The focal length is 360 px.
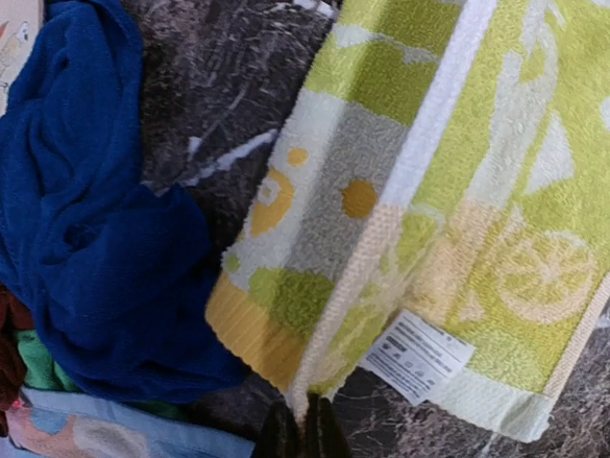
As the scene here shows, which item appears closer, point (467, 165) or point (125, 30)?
point (467, 165)

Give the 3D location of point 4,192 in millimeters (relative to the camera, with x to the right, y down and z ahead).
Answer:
(-179, -21, 160)

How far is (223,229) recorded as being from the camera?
0.492ft

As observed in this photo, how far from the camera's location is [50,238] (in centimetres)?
14.9

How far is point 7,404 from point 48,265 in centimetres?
12.7

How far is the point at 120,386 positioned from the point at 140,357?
46 millimetres

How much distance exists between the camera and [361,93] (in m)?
0.107

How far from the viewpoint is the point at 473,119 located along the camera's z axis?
0.097 metres

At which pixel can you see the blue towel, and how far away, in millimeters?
(83, 234), 150 millimeters

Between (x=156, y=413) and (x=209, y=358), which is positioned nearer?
(x=209, y=358)

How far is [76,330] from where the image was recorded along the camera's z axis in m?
0.130

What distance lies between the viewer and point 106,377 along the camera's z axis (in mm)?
133

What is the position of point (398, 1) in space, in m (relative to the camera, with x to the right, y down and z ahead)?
(0.032, -0.076, 0.101)

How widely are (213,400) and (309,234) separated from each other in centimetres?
11.3

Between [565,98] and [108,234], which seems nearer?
[565,98]

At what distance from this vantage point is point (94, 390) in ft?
0.510

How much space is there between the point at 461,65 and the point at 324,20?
72 mm

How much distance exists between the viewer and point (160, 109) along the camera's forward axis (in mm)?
156
